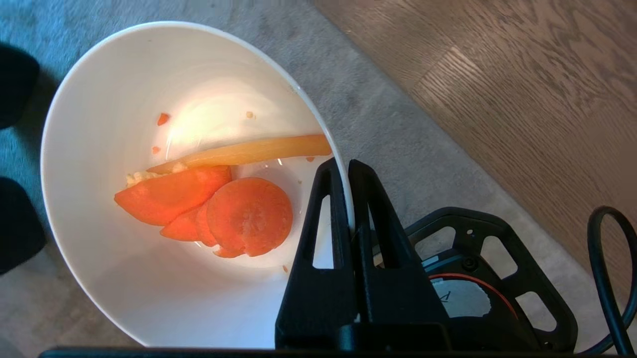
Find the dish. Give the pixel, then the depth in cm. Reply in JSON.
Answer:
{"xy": [99, 265], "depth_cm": 13.0}

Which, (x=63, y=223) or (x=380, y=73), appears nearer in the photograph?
(x=63, y=223)

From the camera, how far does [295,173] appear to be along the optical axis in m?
0.145

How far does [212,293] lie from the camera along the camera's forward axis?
0.147m

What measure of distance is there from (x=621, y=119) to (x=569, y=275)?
357 mm

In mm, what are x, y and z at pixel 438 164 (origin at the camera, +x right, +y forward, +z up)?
(270, 737, 35)

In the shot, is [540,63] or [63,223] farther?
[540,63]

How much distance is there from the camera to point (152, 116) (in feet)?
0.461

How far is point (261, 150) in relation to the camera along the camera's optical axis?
0.135 m

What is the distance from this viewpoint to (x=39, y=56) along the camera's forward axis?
85.4 centimetres

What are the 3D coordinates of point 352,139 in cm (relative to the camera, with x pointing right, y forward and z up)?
(7.4, 75.0, 9.4)

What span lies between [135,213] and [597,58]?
0.855 m

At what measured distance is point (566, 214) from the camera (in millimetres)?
713

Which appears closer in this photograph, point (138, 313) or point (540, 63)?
point (138, 313)

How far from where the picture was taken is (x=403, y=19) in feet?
2.256

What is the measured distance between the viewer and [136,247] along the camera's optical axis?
0.469 ft

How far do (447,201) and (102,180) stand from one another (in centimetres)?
73.0
